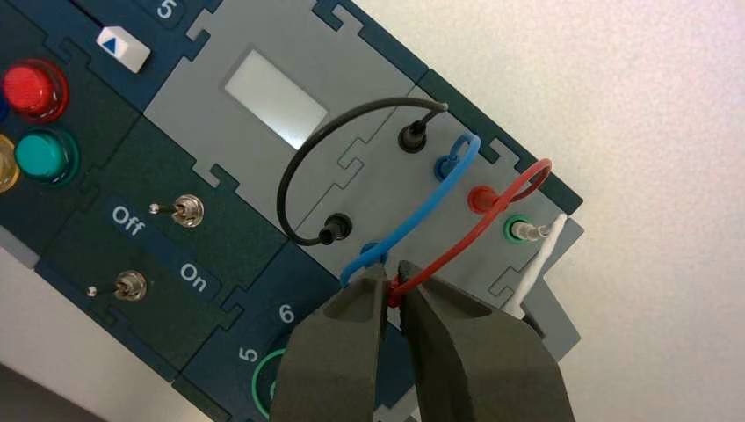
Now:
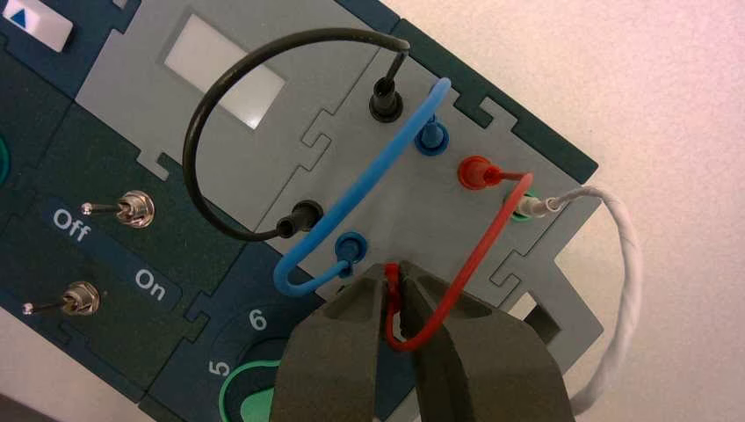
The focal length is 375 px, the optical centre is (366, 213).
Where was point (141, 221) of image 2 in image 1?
[192, 221]
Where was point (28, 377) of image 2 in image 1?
[48, 358]
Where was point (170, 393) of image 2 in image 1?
[202, 374]
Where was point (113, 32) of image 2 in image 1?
[183, 59]
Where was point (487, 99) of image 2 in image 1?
[495, 140]
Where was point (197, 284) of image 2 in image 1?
[235, 279]
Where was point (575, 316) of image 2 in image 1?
[558, 325]
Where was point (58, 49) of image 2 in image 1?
[135, 71]
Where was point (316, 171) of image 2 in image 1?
[348, 189]
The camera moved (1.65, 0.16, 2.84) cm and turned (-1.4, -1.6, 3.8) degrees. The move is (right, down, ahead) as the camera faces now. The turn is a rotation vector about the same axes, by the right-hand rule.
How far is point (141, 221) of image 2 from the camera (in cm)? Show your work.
Match in image 1: (192, 221)
Lens distortion: small
Corrected for the turn = (192, 221) rotated by (1.4, 1.6, -3.8) degrees = (205, 223)
Shift in x = 205 - 141 = 64 px
Pixels from centre = 205 - 366 = -161 px
Depth = (focal length * move right - pixels from centre * move ahead) / shift = (375 * 1.65 - (-161) * 2.84) / 64 = (618.75 - (-457.24)) / 64 = 1075.99 / 64 = 16.8 cm
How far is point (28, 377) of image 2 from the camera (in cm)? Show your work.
Match in image 1: (48, 358)
Lens distortion: small
Corrected for the turn = (48, 358) rotated by (1.4, 1.6, -3.8) degrees = (78, 364)
Shift in x = 78 - 28 = 50 px
Pixels from centre = 78 - 366 = -288 px
Depth = (focal length * move right - pixels from centre * move ahead) / shift = (375 * 1.65 - (-288) * 2.84) / 50 = (618.75 - (-817.92)) / 50 = 1436.67 / 50 = 28.7 cm
